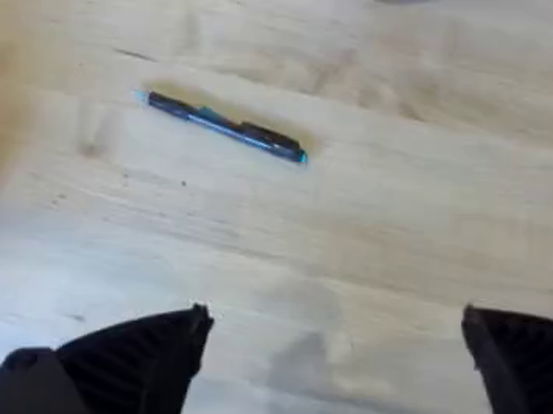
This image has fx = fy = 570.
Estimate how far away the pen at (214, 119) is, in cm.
43.9
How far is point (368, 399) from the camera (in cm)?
42.1
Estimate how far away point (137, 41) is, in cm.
45.1
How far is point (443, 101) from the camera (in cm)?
44.9
